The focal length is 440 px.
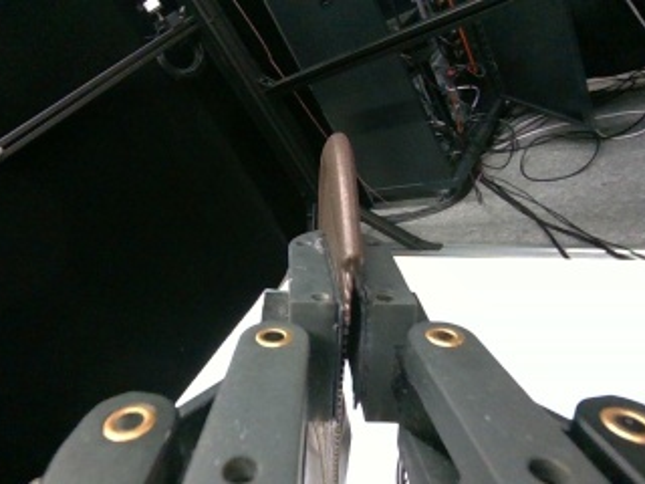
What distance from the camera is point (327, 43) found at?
1383 mm

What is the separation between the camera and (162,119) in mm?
1277

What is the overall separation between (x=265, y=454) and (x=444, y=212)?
1.72 metres

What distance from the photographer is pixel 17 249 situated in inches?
39.38

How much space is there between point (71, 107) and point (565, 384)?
1147 mm

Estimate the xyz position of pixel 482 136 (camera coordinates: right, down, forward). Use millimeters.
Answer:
(637, -423, 1783)

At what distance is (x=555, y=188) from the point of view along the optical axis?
58.68 inches

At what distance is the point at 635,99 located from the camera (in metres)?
1.62

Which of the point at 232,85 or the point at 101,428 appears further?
the point at 232,85

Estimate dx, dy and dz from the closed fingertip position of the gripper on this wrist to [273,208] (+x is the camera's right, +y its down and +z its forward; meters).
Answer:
(-0.190, -0.132, 1.536)

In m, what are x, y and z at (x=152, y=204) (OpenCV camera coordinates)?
(-0.503, -0.110, 1.265)

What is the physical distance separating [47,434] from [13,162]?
681 mm

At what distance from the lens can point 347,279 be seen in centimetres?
8.9

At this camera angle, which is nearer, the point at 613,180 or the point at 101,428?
the point at 101,428

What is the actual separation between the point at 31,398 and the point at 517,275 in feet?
3.73

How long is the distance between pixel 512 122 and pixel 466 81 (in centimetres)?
26.8

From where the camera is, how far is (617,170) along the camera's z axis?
141.2 centimetres

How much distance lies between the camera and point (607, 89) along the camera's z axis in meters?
1.75

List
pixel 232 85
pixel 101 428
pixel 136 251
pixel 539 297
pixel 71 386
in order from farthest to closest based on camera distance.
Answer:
pixel 232 85 > pixel 136 251 > pixel 71 386 > pixel 539 297 > pixel 101 428

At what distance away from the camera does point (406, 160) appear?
165.4cm

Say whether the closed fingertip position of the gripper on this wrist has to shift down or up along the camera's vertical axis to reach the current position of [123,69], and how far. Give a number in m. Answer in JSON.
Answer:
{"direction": "up", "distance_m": 0.462}

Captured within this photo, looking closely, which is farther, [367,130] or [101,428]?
[367,130]

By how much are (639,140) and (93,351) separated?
1.78 m

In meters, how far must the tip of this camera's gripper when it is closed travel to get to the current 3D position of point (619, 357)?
0.32

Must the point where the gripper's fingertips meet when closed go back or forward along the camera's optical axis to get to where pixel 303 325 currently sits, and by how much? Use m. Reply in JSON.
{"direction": "back", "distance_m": 0.033}

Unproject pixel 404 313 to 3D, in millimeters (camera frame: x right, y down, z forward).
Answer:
(14, 13, 79)

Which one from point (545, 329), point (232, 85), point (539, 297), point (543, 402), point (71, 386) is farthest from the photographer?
point (232, 85)
